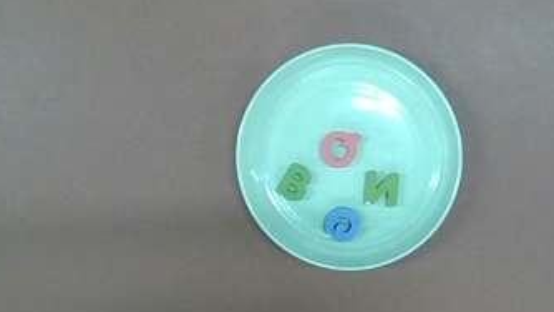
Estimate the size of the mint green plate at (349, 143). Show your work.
Physical span ≈ 19.8 cm
Edges: (349, 43), (349, 269)
Apparent span = 269 - 43 = 226 px
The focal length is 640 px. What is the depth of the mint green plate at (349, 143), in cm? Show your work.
Distance = focal length * physical span / apparent span = 640 * 19.8 / 226 = 56.1 cm
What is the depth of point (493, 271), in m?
0.599
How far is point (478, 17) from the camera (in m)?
0.560
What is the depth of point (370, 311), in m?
0.612
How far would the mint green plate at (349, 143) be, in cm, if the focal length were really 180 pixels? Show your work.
Distance = focal length * physical span / apparent span = 180 * 19.8 / 226 = 15.8 cm
